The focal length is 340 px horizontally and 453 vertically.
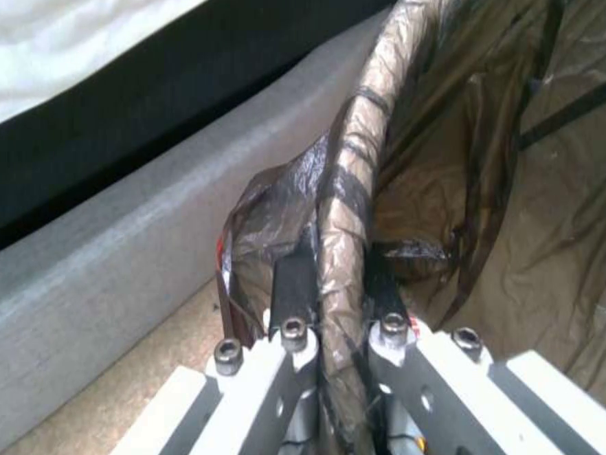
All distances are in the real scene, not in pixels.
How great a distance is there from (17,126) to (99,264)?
11.3cm

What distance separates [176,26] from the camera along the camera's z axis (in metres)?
0.295

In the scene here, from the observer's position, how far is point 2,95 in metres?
0.204

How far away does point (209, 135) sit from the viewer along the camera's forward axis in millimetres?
390

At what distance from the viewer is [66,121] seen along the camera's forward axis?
273 mm

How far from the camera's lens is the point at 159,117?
335mm

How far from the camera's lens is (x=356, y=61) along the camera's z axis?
0.531 metres

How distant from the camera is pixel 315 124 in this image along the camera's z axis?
1.577ft

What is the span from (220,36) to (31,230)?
0.736 ft

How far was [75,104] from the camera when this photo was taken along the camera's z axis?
270 mm

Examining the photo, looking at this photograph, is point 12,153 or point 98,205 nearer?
point 12,153

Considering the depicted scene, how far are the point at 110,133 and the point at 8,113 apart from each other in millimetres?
97

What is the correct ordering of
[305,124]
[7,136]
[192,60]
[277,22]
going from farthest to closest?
1. [305,124]
2. [277,22]
3. [192,60]
4. [7,136]

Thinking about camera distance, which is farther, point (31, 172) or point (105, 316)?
point (105, 316)

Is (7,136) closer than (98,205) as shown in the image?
Yes

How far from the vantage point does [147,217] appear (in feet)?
1.122

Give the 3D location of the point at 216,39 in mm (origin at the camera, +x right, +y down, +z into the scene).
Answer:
(-85, -140, 337)

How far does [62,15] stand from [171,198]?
17.0 centimetres

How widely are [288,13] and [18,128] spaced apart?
280 millimetres

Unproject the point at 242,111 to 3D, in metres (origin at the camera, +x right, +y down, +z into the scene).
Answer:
(-0.073, -0.107, 0.416)

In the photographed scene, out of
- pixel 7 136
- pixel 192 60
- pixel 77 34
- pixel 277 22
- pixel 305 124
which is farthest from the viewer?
pixel 305 124

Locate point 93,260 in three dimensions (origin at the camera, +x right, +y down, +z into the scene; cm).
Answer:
(-20.0, 2.3, 31.7)

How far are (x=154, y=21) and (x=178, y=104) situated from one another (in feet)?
0.329
